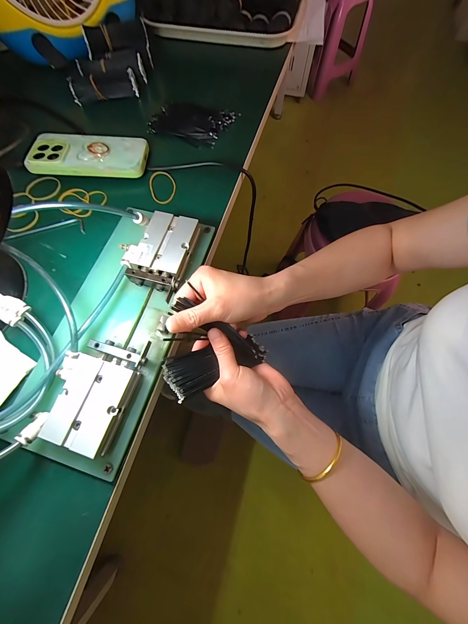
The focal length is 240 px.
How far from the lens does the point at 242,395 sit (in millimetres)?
228

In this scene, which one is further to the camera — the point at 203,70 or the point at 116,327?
the point at 203,70

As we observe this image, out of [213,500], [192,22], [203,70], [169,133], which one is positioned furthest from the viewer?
[213,500]

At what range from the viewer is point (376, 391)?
368 millimetres

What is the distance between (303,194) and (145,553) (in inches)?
68.45

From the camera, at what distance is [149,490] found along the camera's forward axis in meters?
0.796

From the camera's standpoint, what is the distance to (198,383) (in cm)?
24.6

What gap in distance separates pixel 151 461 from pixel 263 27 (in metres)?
1.116

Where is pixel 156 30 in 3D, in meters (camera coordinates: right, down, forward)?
(-0.149, -0.540, 0.468)

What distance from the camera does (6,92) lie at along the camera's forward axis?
1.337ft

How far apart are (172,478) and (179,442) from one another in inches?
4.29

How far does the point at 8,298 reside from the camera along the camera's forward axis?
0.235 meters

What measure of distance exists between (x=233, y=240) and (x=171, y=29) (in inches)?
16.19

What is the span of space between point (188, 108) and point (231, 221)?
0.895ft

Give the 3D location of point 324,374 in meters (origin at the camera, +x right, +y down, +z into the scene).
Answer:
(0.180, 0.123, 0.484)

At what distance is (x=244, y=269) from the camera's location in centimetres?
71.3

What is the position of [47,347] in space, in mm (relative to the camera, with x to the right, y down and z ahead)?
(-185, 35, 242)

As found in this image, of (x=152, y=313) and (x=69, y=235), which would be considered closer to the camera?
(x=152, y=313)

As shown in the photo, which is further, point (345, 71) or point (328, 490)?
point (345, 71)

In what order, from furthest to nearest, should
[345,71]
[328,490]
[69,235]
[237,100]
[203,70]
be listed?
[345,71] → [237,100] → [203,70] → [69,235] → [328,490]

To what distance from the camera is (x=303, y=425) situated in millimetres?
236

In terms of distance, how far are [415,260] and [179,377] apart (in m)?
0.298

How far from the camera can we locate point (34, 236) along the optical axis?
0.312 meters
